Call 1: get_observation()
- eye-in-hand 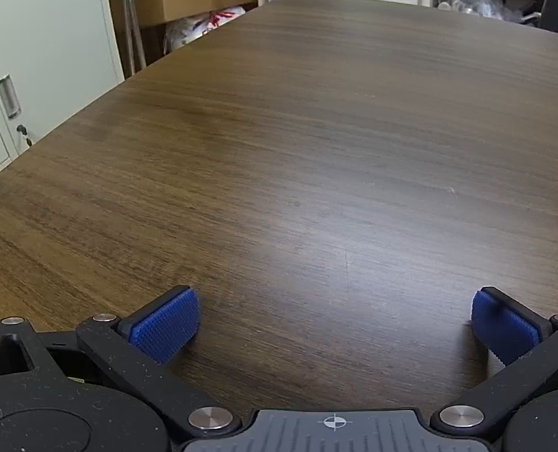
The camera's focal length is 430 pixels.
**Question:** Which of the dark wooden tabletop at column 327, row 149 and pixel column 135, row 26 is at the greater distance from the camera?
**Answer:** Looks like pixel column 135, row 26.

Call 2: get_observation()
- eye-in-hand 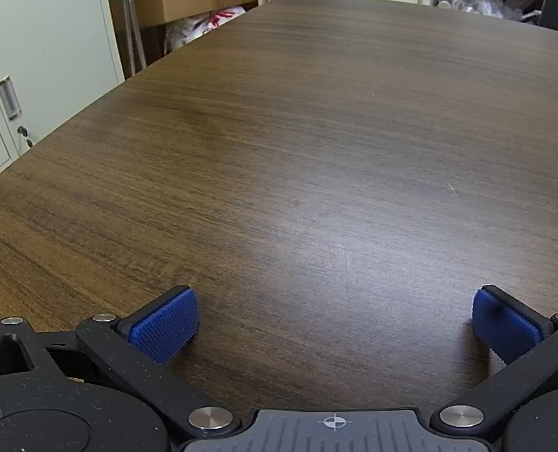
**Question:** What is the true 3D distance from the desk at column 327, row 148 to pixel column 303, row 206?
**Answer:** ~5.1 centimetres

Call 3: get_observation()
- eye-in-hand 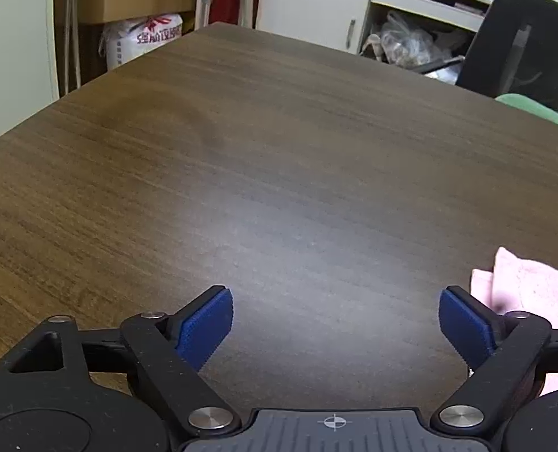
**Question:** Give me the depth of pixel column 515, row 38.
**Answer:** Maybe 94.3 centimetres.

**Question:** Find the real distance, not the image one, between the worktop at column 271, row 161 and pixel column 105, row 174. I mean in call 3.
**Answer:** I'd say 12.6 centimetres.

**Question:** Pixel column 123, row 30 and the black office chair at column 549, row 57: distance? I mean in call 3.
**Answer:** The distance is about 143.9 centimetres.

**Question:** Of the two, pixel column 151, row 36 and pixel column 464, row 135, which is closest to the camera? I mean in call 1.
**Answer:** That's pixel column 464, row 135.

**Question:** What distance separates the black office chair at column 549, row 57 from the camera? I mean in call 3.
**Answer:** Close to 89.5 centimetres.

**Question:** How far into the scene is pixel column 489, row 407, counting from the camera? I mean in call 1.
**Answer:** Roughly 6.3 centimetres from the viewpoint.

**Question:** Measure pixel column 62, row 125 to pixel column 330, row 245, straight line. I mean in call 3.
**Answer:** It's about 25.3 centimetres.

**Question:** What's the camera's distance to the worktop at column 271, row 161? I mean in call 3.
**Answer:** Looks like 32.4 centimetres.

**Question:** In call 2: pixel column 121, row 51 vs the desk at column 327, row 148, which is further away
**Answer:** Pixel column 121, row 51 is more distant.

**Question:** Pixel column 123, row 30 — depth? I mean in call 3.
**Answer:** Approximately 140.6 centimetres.

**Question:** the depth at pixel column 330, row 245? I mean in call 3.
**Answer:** The camera is 26.2 centimetres from pixel column 330, row 245.

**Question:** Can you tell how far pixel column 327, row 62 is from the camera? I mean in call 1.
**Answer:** About 33.7 centimetres.

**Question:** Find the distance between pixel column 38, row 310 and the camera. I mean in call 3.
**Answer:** 19.7 centimetres from the camera.

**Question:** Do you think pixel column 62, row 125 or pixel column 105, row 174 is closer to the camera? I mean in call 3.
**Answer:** The closer one is pixel column 105, row 174.

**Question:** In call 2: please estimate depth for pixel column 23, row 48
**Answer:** Somewhere near 81.8 centimetres.

